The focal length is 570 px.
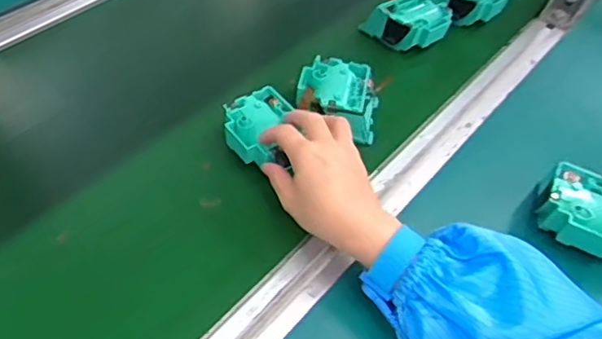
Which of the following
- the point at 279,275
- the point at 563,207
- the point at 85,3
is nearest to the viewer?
the point at 279,275

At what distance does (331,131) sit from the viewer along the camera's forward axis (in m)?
0.485

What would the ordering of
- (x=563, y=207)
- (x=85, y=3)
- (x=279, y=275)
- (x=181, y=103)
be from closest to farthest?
(x=279, y=275)
(x=563, y=207)
(x=85, y=3)
(x=181, y=103)

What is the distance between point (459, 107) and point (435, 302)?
11.53 inches

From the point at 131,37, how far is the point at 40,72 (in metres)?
0.148

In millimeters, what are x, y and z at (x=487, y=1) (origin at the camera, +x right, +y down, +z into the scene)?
(211, -200, 746)

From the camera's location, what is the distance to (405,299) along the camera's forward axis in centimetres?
41.8

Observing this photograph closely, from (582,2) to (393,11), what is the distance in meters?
0.241

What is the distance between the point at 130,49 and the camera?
2.764 feet

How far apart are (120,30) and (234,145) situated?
1.360 ft

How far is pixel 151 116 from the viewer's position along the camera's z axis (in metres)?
0.892

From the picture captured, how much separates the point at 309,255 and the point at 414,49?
33.5 centimetres

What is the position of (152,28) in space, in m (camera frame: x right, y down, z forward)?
(-0.228, -0.218, 0.850)

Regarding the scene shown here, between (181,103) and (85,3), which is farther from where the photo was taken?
(181,103)

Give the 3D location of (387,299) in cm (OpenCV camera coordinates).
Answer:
(5.7, 9.2, 43.1)

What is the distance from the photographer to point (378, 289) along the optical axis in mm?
432

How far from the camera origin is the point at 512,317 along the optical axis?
380mm

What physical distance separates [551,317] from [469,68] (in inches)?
17.19

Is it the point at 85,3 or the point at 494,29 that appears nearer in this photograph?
the point at 85,3

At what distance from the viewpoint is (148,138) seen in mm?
898

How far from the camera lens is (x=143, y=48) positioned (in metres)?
0.853

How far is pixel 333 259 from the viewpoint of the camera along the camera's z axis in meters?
0.472

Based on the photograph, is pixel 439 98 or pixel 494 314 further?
pixel 439 98
